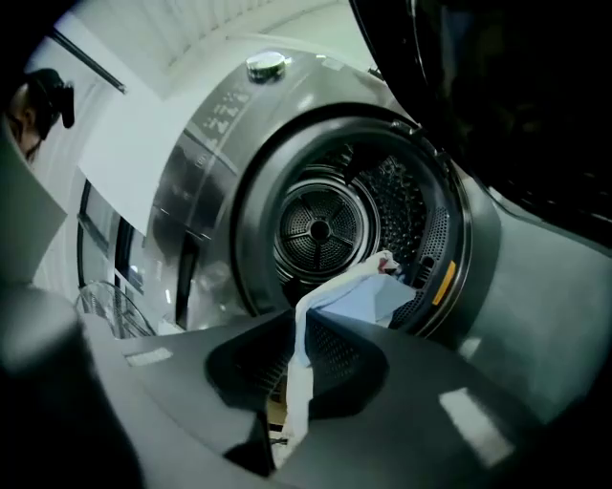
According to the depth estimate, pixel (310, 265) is 68 cm from the camera.
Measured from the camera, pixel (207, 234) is 17 cm away.
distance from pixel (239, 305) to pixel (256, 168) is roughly 19 cm
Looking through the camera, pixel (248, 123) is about 16 cm away.
